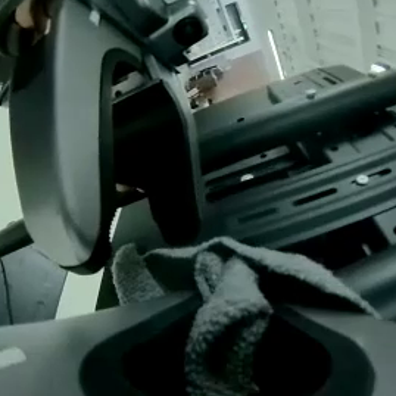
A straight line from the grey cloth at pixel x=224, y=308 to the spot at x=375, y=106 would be 28.9 cm long.
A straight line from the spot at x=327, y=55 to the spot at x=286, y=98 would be 347.8 cm long.
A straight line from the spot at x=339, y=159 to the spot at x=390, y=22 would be 235.6 cm long.
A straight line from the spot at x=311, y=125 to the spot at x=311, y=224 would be 12.6 cm long.
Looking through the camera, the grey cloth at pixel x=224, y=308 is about 7.4 cm away.
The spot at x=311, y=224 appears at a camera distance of 17.5 cm.
